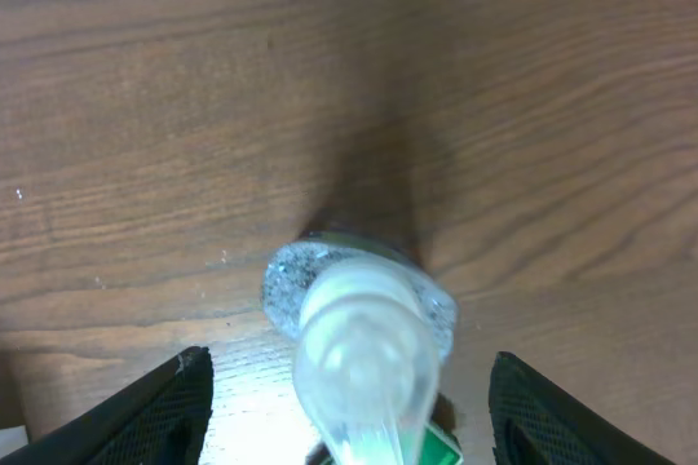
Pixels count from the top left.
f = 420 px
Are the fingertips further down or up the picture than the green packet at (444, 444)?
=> up
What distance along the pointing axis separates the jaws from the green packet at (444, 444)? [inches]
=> 3.9
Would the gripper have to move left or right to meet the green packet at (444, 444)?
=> right
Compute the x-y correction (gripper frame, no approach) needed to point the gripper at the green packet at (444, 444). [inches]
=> right: 2.2, then down: 5.7
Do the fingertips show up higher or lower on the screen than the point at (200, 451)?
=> higher
